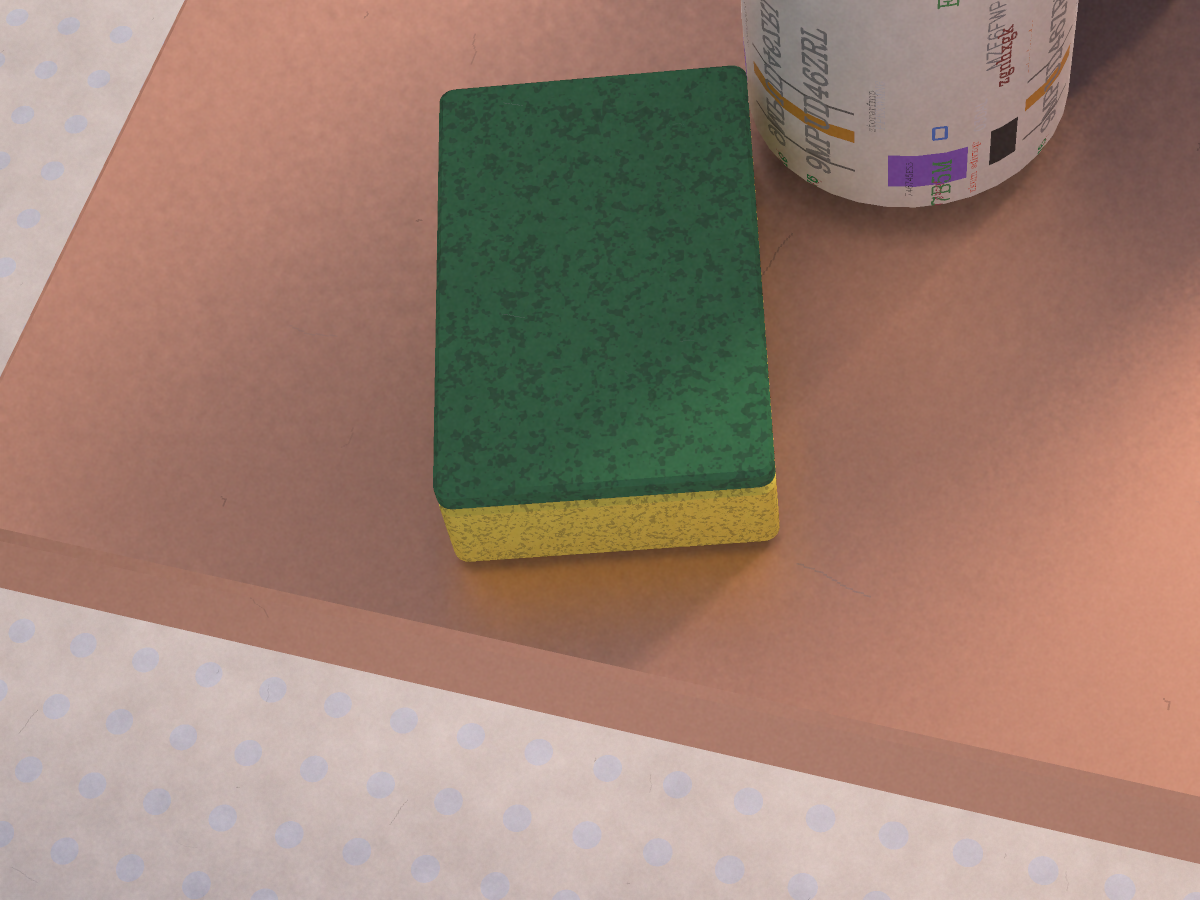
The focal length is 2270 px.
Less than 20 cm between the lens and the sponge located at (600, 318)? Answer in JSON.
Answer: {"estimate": false}
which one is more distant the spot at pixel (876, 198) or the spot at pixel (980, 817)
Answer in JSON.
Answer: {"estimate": "spot at pixel (980, 817)"}
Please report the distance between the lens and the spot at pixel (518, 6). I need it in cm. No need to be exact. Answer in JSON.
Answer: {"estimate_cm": 54}
